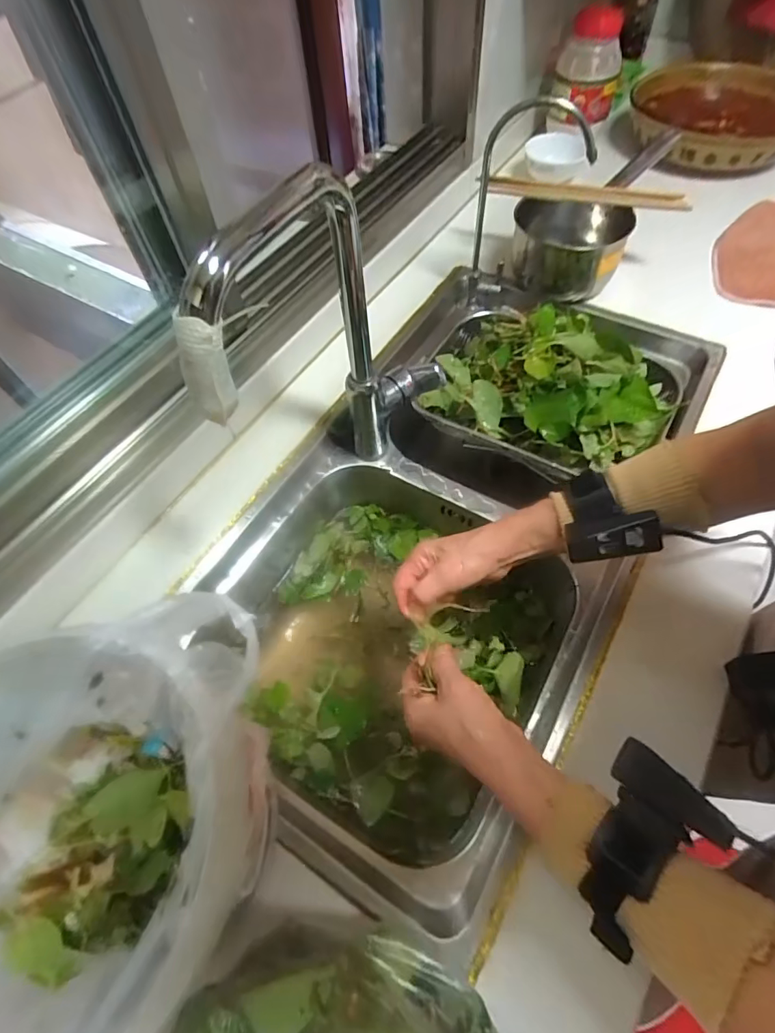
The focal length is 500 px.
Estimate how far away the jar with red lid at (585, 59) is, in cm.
88.0
